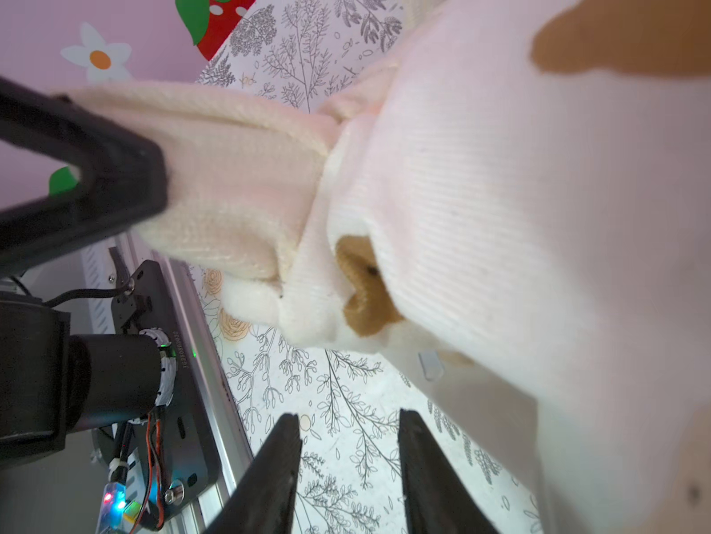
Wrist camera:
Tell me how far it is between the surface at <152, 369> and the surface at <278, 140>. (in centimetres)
22.5 centimetres.
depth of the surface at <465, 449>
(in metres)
0.154 metres.
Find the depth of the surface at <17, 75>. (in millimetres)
293 millimetres.
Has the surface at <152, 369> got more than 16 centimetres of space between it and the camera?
Yes.
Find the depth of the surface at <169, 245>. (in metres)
0.084 metres.
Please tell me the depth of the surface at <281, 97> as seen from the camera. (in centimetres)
26.1 centimetres.
